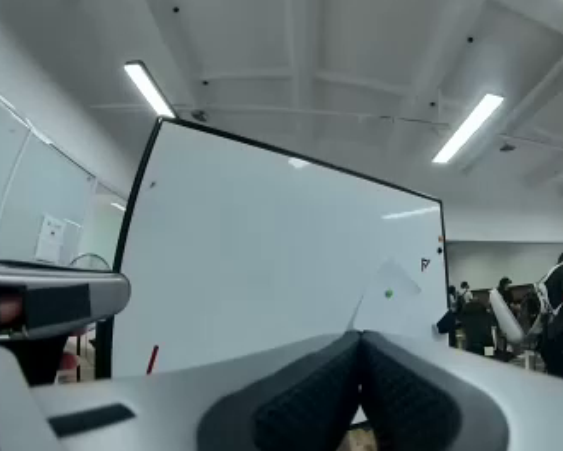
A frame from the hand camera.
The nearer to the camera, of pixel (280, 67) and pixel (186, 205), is pixel (186, 205).
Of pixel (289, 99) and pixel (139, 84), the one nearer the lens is pixel (139, 84).
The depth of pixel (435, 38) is 6.4 feet.
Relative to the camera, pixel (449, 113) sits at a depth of 9.4 feet.
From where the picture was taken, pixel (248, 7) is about 7.2 feet away.
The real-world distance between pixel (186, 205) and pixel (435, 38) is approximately 9.5 feet.
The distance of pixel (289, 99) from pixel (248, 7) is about 4.7 feet.
